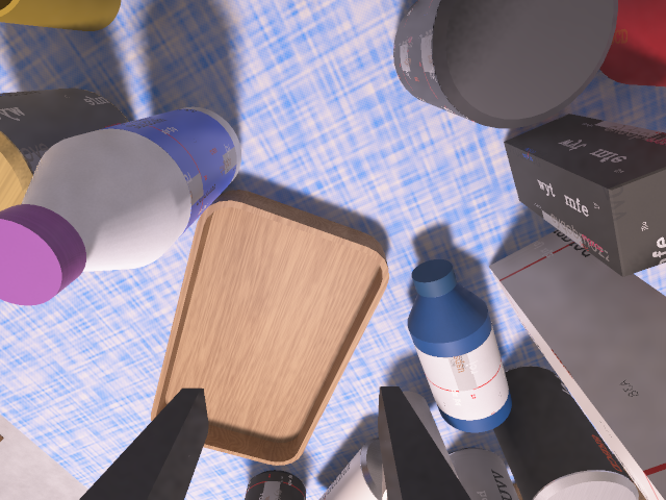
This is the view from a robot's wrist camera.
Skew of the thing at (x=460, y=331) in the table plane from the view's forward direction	23°
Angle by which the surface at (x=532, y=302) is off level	90°
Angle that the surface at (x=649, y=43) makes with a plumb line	0°
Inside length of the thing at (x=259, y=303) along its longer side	0.242 m
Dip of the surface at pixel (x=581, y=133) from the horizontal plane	90°
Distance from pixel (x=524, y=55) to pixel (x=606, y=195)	0.074 m
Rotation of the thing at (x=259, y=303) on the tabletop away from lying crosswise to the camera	69°
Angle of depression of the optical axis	65°
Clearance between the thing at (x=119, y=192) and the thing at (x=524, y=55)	0.116 m
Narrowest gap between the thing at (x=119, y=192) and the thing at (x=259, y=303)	0.003 m
